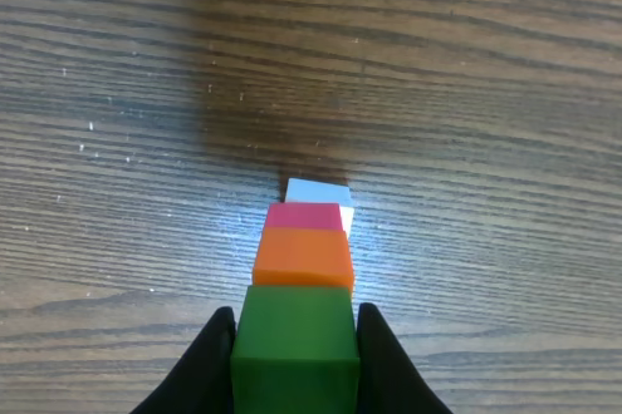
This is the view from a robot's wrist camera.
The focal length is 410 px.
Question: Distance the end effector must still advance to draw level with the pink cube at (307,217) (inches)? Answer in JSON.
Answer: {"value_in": 1.7}

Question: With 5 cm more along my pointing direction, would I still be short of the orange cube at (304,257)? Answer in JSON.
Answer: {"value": false}

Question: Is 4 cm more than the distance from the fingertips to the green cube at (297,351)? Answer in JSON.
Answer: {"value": true}

